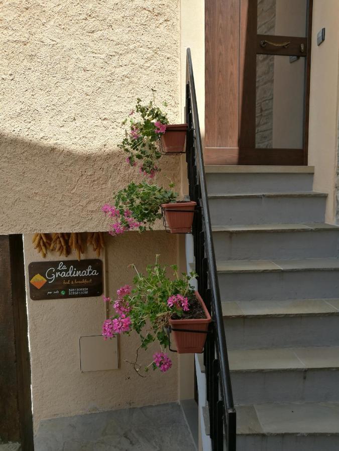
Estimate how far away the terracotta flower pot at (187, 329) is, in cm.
168.2
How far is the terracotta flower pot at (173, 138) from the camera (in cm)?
253.3
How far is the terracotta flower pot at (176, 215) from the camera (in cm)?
211.1
